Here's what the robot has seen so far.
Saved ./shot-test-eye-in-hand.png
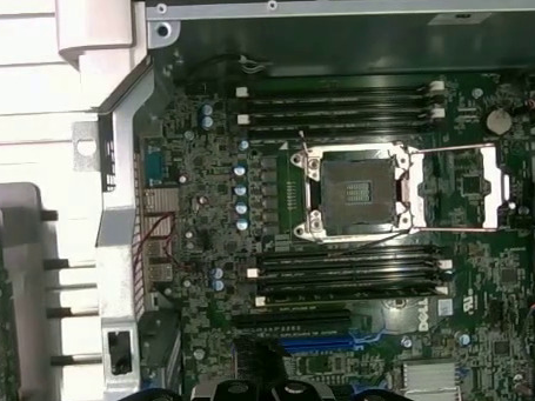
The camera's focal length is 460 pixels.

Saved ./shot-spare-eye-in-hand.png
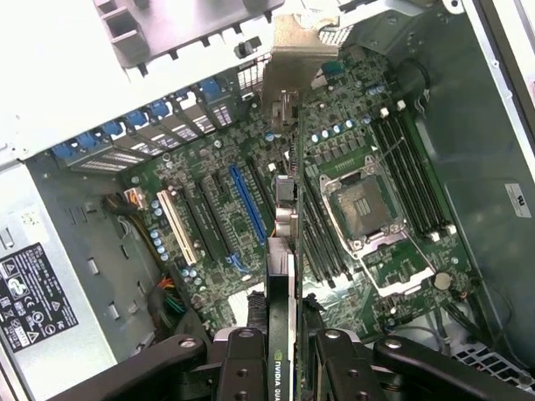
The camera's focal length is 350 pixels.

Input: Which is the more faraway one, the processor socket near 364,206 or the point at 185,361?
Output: The processor socket near 364,206.
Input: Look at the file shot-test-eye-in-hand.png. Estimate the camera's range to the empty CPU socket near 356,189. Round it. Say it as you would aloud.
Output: Thirty-six centimetres.
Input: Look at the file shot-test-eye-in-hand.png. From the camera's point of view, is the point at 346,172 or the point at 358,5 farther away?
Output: The point at 346,172.
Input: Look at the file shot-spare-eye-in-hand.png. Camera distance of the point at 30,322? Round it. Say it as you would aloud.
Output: Twenty-four centimetres.
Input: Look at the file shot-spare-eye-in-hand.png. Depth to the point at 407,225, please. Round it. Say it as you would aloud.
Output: Thirty-nine centimetres.
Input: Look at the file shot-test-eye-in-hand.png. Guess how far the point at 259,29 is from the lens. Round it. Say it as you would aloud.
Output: Twenty-three centimetres.
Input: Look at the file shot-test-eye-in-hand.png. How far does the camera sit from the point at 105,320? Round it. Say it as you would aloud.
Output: Twenty centimetres.
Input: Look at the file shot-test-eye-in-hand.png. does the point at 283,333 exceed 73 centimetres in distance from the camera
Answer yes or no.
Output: No.
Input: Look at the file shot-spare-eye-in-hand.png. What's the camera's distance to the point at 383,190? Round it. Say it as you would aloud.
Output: Thirty-nine centimetres.
